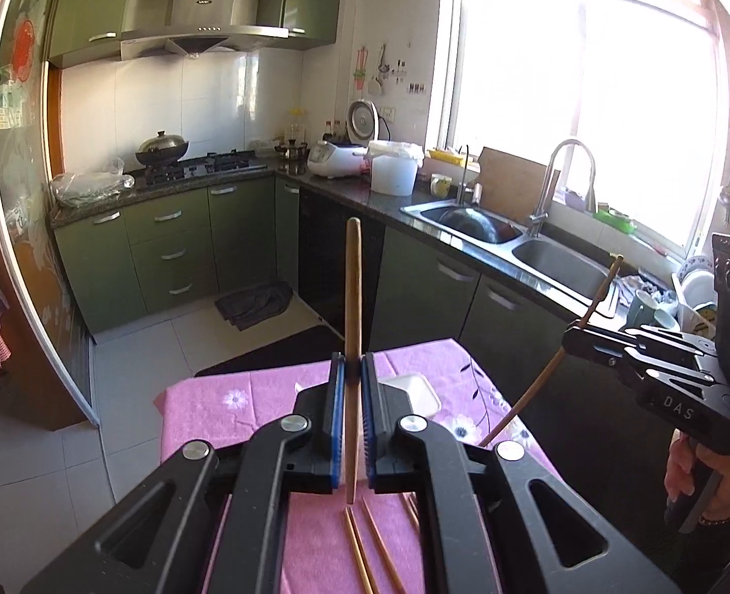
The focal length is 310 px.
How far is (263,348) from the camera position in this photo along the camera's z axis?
1.56 metres

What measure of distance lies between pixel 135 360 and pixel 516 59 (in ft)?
8.04

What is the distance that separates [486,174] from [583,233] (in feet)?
1.65

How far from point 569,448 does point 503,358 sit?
0.38 metres

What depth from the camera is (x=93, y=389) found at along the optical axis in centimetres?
104.5

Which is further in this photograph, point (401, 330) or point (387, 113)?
point (387, 113)

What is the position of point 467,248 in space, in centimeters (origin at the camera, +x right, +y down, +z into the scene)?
(30.3, -13.9, 87.9)

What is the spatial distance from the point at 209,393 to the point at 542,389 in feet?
2.78

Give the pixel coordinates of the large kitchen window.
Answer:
(582, 106)

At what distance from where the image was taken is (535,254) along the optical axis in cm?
104.3

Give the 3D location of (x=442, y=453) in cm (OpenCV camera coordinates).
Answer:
(1.9, 3.8, 6.8)

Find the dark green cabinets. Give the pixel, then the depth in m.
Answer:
(171, 254), 1.427 m

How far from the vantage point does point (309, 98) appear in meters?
1.87

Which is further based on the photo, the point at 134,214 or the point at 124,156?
the point at 124,156

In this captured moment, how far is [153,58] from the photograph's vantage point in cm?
112.6

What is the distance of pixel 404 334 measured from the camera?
121.5 cm

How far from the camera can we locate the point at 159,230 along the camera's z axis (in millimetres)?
1314

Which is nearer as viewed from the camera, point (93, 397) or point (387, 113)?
point (93, 397)

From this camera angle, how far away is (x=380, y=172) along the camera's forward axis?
4.101ft
